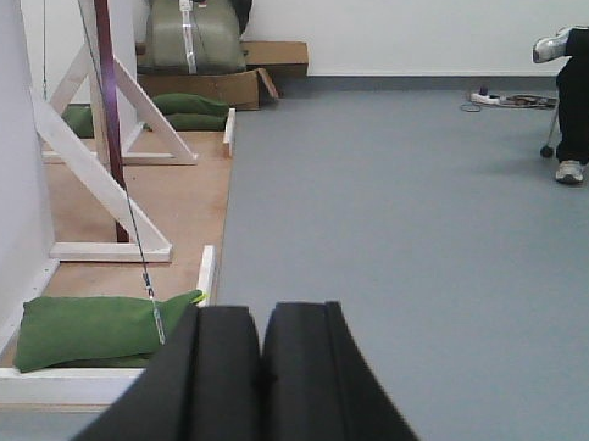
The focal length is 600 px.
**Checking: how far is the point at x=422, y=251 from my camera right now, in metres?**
Approx. 2.116 metres.

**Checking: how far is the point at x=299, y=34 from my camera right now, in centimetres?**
Approx. 410.1 centimetres.

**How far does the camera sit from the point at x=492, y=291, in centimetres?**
Approx. 189.0 centimetres.

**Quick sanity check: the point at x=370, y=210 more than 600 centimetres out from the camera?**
Nope.

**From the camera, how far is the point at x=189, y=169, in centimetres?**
Approx. 274.1 centimetres.

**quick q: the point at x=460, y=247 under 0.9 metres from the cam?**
Nope.

